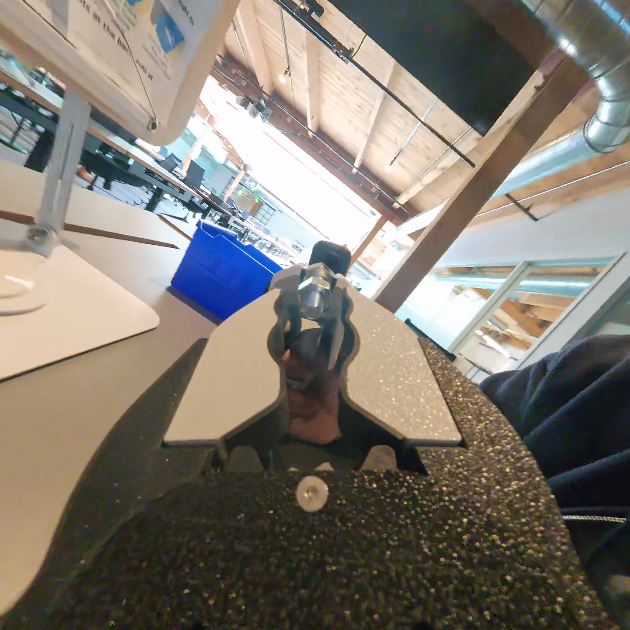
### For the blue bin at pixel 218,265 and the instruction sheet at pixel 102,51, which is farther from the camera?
blue bin

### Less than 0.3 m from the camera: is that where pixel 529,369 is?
no

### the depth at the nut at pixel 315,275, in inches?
5.8

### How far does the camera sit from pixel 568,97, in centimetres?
166.7

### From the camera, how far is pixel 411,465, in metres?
0.062

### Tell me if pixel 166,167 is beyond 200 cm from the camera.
yes

